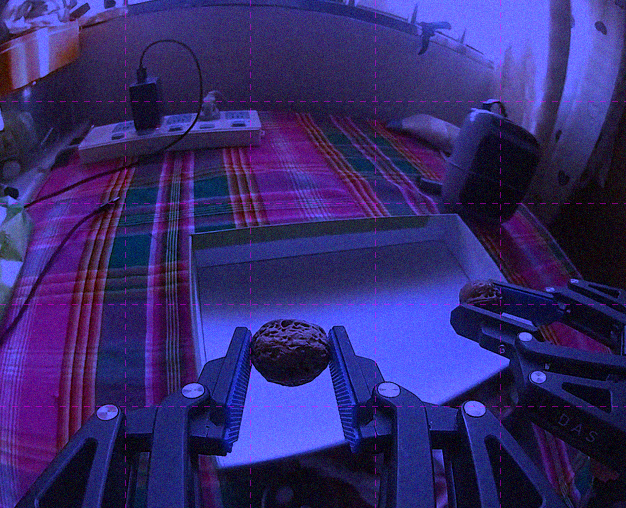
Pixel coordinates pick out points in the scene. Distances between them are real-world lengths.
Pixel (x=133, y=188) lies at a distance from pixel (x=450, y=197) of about 35.9 cm.
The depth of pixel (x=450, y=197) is 31.5 cm.
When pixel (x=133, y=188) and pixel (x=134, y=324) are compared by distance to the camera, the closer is pixel (x=134, y=324).
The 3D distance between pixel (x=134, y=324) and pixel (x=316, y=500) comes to 15.7 cm.
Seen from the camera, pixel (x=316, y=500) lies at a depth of 10.2 cm.
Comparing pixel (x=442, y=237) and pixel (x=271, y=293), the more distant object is pixel (x=442, y=237).
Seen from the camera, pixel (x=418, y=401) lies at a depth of 7.1 cm.
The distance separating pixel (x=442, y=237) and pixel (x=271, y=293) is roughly 18.4 cm.
